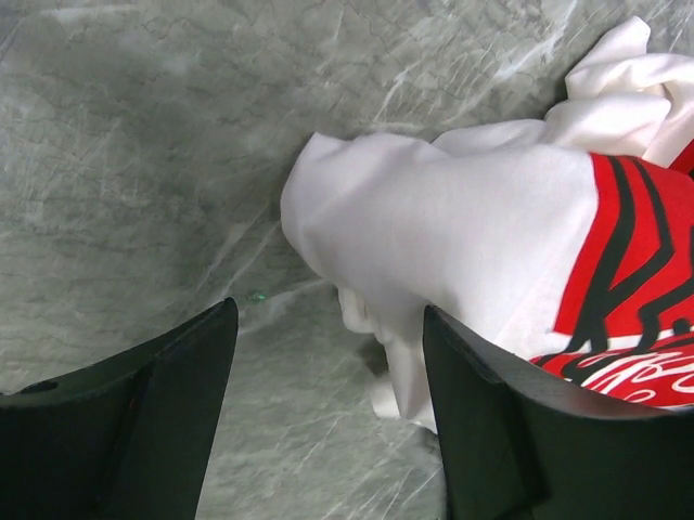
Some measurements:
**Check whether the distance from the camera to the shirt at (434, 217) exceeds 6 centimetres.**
yes

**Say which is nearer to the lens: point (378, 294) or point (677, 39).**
Going with point (378, 294).

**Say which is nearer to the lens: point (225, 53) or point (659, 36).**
That's point (225, 53).

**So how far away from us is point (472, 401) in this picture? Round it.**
I'd estimate 9 centimetres.

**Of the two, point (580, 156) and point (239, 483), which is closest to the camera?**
The nearer one is point (580, 156).

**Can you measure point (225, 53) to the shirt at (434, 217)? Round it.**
Looks like 9 centimetres.

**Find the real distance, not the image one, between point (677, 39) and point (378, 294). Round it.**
They're about 28 centimetres apart.

